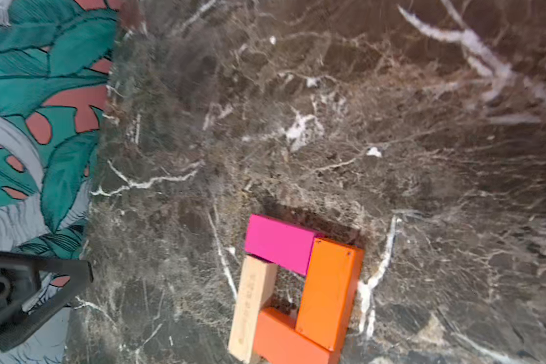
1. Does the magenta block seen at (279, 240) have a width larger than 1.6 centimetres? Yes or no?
yes
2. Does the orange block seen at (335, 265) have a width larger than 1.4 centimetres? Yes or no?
yes
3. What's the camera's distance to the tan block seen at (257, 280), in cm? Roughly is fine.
25 centimetres
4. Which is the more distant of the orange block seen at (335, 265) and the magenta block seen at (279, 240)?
the magenta block
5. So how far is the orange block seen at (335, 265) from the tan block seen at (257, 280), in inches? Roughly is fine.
3 inches
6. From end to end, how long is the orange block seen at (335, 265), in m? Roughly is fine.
0.06 metres
